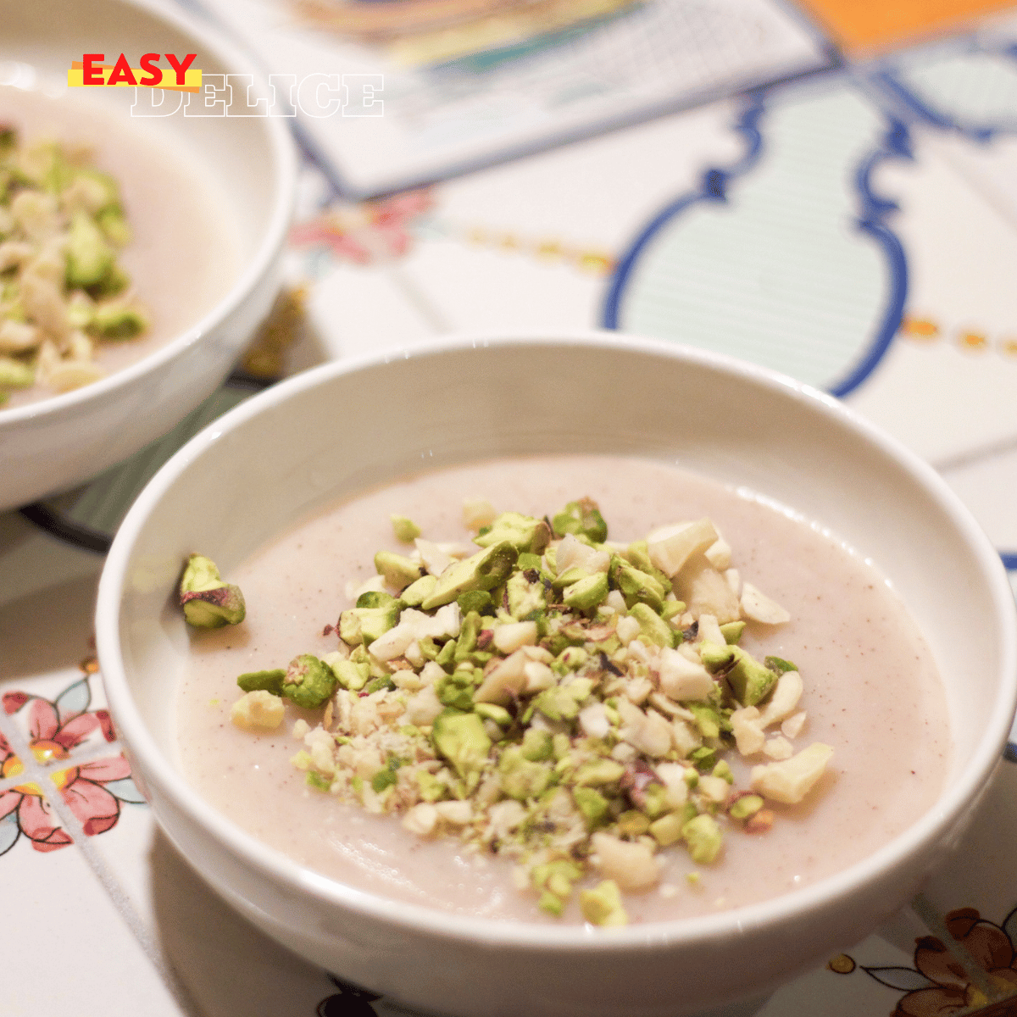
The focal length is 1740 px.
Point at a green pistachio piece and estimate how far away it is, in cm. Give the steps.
Position in the image: (473, 574)
Edge pixels: (420, 605), (514, 550)
Size in pixels = √((514 − 420)² + (605 − 550)²) = 109 px
Physical size ≈ 1.6 cm
Depth = focal length × physical size ÷ size in pixels = 1740 × 1.6 ÷ 109 = 25.5 cm
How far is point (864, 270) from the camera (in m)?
0.33
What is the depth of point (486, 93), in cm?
36.8
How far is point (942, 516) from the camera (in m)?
0.26
